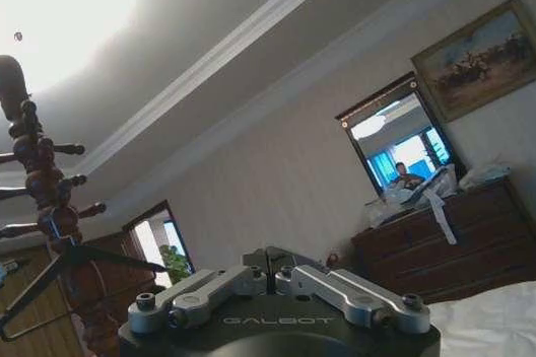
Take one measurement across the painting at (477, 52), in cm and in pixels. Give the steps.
True span ~ 60.4 cm
Endpoints: (463, 27), (502, 95)
Span in pixels = sqrt((502 - 463)**2 + (95 - 27)**2) = 78 px
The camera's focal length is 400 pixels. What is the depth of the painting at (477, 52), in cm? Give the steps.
Distance = focal length * true span / span in pixels = 400 * 60.4 / 78 = 309.7 cm
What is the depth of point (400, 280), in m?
2.991
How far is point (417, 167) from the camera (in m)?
3.291
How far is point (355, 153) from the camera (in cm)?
360.3
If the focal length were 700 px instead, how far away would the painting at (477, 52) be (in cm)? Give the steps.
Distance = focal length * true span / span in pixels = 700 * 60.4 / 78 = 542.1 cm
